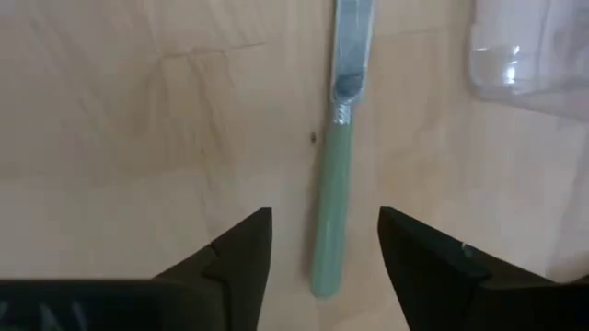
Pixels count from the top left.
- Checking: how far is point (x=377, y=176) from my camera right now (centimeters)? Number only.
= 16.7
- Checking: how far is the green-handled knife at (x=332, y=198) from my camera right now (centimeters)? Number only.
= 15.9
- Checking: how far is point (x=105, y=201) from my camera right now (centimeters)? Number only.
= 12.4
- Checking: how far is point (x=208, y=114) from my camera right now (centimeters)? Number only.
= 12.8
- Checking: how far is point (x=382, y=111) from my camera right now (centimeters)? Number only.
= 15.5
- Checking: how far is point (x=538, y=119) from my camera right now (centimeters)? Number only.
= 19.6
